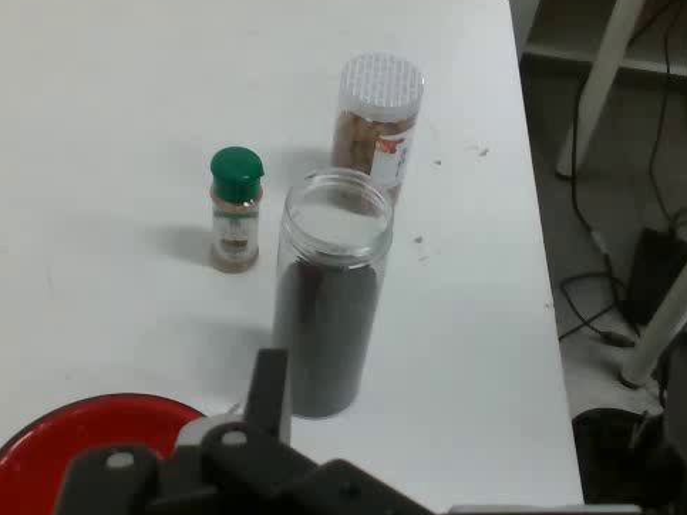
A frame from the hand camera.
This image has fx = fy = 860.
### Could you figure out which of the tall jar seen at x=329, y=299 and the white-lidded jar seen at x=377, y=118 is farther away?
The white-lidded jar

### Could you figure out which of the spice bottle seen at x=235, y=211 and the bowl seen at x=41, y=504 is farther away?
The spice bottle

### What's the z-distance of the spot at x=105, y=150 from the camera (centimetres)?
73.6 cm

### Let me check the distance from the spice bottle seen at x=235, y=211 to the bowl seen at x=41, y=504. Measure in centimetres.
23.1 cm

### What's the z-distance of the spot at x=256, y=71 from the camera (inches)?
32.6 in

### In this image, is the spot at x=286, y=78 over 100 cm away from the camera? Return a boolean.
False

